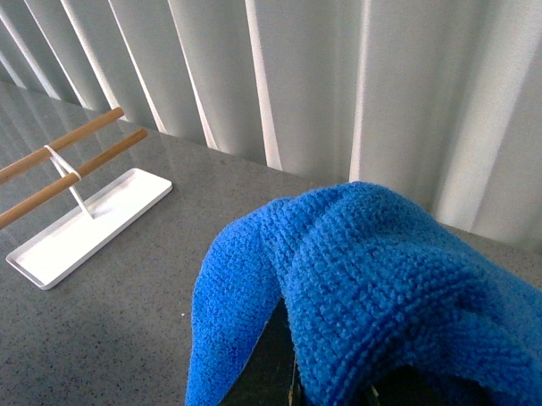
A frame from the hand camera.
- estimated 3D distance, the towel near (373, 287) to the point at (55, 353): 0.467 m
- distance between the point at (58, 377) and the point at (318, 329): 0.439 m
